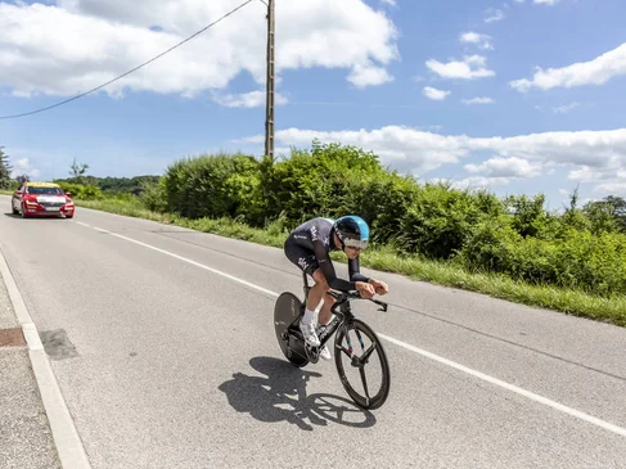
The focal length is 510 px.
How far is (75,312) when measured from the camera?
22.9 ft

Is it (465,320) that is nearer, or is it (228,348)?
(228,348)

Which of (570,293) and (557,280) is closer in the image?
(570,293)

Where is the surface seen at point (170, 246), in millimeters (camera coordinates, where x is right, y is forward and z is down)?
(-4128, 14846, 334)

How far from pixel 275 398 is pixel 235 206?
63.6 ft

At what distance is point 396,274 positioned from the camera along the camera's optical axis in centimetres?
1097

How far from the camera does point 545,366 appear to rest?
16.4 ft

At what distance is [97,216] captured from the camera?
86.3 ft

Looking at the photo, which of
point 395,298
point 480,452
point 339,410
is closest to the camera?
point 480,452

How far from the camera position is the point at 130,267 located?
1067 cm

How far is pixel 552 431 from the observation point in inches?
143

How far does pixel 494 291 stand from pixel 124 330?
595 centimetres

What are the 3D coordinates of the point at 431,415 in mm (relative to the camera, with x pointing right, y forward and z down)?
(922, 3900, 1410)

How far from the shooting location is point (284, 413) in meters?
4.01

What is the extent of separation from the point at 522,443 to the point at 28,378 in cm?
407

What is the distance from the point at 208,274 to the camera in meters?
10.2

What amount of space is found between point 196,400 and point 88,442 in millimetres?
919

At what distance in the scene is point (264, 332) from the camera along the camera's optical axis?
20.4 feet

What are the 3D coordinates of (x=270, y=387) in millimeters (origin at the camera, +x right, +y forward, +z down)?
(-375, 4528, 1363)

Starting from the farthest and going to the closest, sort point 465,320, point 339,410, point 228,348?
point 465,320
point 228,348
point 339,410

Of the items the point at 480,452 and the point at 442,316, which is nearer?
the point at 480,452

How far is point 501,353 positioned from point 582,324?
6.71ft

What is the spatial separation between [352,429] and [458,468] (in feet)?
2.79
